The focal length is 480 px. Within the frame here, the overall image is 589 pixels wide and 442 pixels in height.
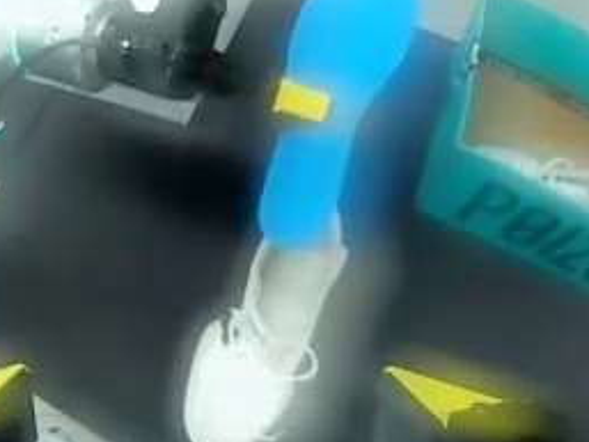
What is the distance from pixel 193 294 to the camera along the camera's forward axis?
1.782ft

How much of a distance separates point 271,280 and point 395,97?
0.329 meters

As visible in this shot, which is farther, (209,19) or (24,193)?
(24,193)

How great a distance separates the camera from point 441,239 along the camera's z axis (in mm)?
587

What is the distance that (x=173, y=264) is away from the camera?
0.554 meters

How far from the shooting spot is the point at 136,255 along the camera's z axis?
55.5cm

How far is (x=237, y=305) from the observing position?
54.2 cm

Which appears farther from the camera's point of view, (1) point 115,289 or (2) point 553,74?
(2) point 553,74

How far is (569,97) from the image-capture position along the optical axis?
2.183 feet

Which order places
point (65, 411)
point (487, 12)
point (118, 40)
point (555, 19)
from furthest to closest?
point (487, 12)
point (555, 19)
point (65, 411)
point (118, 40)

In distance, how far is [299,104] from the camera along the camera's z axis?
350 millimetres

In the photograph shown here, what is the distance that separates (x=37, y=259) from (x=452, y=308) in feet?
1.682

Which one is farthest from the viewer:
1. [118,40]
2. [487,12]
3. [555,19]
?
[487,12]

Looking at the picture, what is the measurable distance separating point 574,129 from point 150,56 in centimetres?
63.6

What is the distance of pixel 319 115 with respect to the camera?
1.166ft

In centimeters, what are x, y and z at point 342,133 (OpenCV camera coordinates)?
(3.7, -6.5, 36.3)

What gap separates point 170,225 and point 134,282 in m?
0.083

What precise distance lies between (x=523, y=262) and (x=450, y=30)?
1.481m

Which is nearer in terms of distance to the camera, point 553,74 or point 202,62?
point 202,62

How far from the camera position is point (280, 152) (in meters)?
0.374

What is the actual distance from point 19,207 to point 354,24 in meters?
0.484

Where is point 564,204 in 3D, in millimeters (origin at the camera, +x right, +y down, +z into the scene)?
(285, -13, 450)

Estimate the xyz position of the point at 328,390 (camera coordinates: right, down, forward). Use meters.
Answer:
(0.042, 0.187, 0.515)
